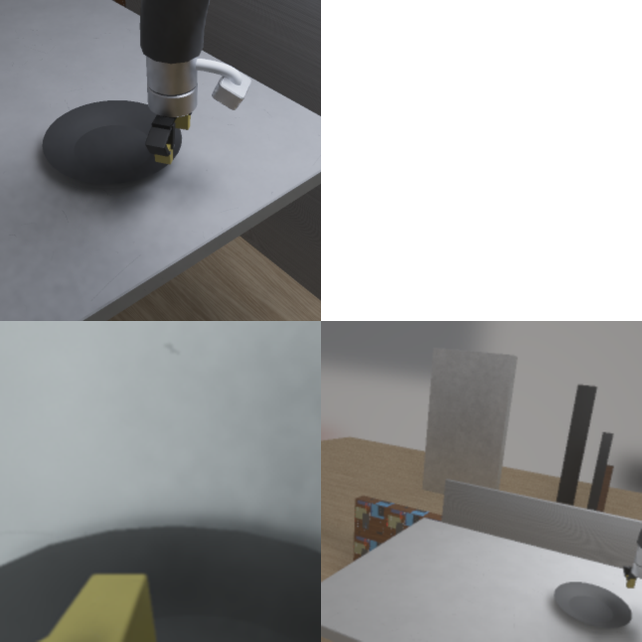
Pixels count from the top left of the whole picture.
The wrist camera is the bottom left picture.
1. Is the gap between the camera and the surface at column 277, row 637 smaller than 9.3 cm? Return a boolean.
False
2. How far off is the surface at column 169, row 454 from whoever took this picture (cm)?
Approx. 15.8 cm
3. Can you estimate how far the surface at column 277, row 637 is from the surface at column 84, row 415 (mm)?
Approx. 94 mm
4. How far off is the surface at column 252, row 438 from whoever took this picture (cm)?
Approx. 15.1 cm
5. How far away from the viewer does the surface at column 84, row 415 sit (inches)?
Approx. 6.2 in
